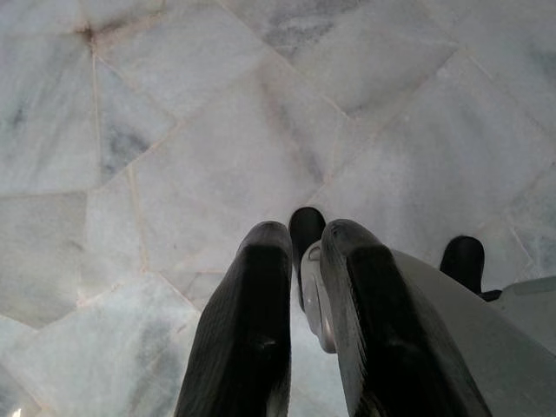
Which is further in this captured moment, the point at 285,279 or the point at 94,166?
the point at 94,166

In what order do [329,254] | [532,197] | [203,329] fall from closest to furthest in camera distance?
[203,329] → [329,254] → [532,197]

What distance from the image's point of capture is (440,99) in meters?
0.670

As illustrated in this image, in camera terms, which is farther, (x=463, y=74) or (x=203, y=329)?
(x=463, y=74)

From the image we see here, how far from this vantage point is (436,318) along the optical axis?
65 millimetres

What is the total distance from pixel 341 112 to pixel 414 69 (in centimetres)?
16.3

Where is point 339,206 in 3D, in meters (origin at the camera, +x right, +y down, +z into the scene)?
(0.107, -0.003, 0.668)

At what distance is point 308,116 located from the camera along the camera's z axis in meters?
0.677

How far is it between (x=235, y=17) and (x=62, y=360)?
2.456 ft

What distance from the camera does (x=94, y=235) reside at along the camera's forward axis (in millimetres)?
682

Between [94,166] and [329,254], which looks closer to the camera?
[329,254]

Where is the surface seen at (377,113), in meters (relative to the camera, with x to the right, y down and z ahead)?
(0.181, -0.181, 0.673)

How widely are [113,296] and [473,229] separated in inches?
27.38

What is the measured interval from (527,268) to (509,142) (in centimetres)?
23.9

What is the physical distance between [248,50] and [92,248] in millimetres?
490

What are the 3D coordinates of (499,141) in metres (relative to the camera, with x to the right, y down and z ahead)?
(0.410, -0.127, 0.665)

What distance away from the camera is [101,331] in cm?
67.7

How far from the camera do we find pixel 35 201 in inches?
27.22

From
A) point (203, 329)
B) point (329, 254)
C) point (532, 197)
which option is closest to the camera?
point (203, 329)

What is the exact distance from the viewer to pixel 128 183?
0.685 meters

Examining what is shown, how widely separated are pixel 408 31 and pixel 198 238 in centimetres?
56.7

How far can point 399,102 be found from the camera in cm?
67.2

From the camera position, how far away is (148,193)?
683 mm
